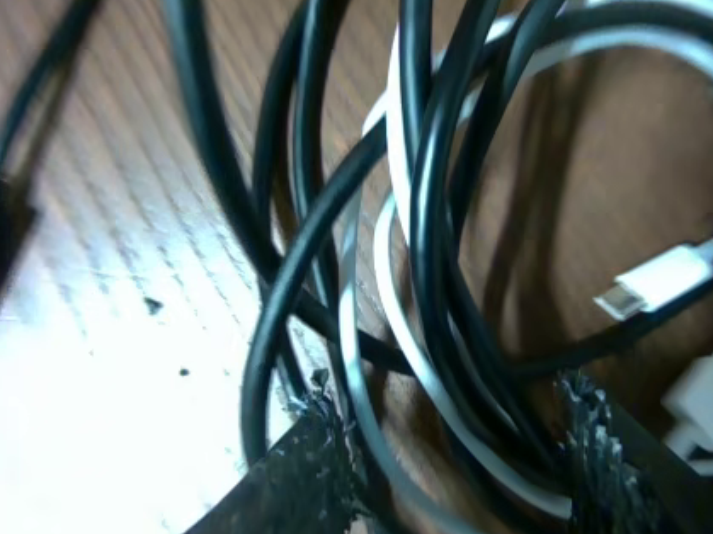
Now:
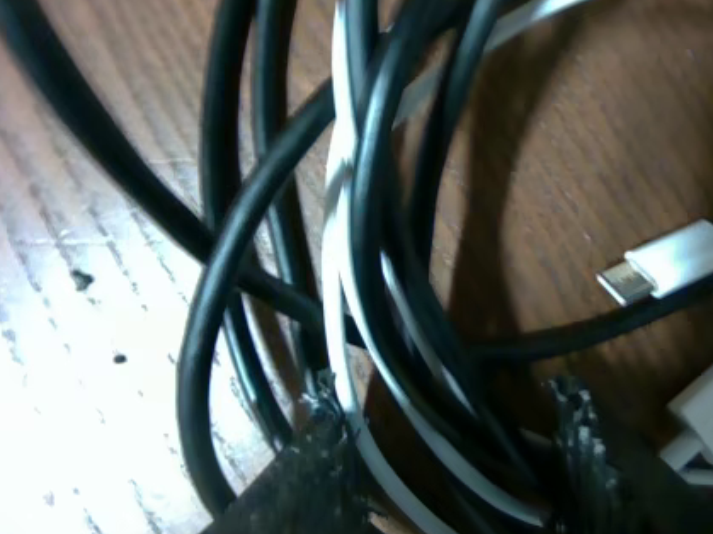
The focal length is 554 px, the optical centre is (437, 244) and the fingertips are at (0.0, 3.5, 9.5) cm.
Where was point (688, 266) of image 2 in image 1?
[671, 284]
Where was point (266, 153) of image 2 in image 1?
[310, 202]
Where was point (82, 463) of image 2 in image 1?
[148, 459]
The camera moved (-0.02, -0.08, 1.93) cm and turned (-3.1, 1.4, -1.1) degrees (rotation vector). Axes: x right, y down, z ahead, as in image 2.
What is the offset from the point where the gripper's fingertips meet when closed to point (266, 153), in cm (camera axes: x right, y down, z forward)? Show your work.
Match in image 1: (310, 202)
Lens distortion: small
With the camera's turn undone = (310, 202) rotated by (3.1, -1.4, 1.1) degrees = (296, 169)
Parallax in x = 296 - 266 = 30 px
Pixels from centre = 296 - 437 = -141 px
Depth = (focal length * move right - pixels from centre * move ahead) / parallax = (554 * (-0.02) - (-141) * 1.93) / 30 = (-11.08 - (-272.13)) / 30 = 261.05 / 30 = 8.7 cm
Right of the camera = (x - centre x) * depth / focal length = (266 - 437) * 8.7 / 554 = -2.7 cm
Down from the camera = (y - centre y) * depth / focal length = (153 - 244) * 8.7 / 554 = -1.4 cm
Offset = (right, down, depth) - fingertips = (-2.7, -1.4, 8.7) - (0.0, 3.5, 9.5) = (-2.7, -4.9, -0.8) cm
Would the fingertips close on that exact spot? no
